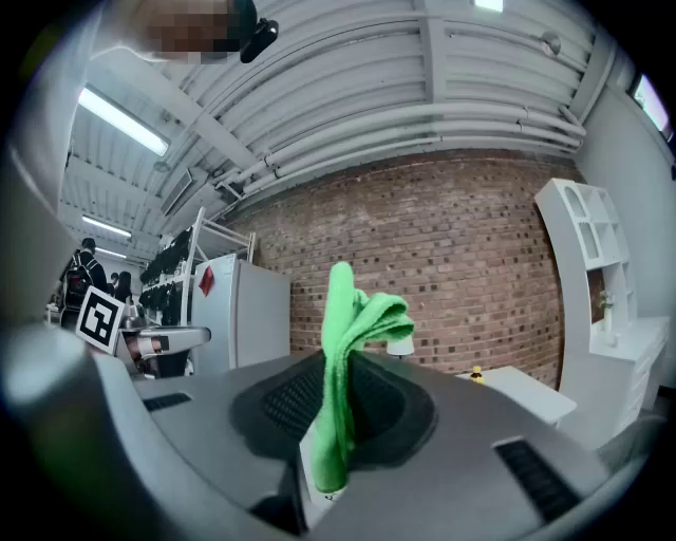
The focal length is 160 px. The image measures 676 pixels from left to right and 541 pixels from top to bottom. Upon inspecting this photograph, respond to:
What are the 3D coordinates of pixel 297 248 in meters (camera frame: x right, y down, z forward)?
(-0.389, -0.195, 1.419)

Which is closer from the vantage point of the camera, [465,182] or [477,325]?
[477,325]

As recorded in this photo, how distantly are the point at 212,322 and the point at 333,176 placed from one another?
1607 mm

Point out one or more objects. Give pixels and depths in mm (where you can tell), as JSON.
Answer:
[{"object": "yellow bottle", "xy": [475, 374]}, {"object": "green cloth", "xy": [346, 349], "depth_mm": 104}]

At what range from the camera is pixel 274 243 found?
60.62 inches

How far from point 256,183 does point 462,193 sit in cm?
197.8

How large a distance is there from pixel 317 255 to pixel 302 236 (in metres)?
0.26

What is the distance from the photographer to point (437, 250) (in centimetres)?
101.6

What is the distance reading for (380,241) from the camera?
1172 mm

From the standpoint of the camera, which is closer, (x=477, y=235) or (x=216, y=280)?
(x=216, y=280)

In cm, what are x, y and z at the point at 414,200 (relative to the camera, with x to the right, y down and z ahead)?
(60.0, -56.3, 115.4)

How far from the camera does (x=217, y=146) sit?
1193mm

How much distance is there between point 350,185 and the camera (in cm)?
139.5

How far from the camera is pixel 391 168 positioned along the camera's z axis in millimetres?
1297

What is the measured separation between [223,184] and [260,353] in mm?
1826

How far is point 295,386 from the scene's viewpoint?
2.62 inches

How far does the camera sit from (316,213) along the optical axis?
1.44 meters
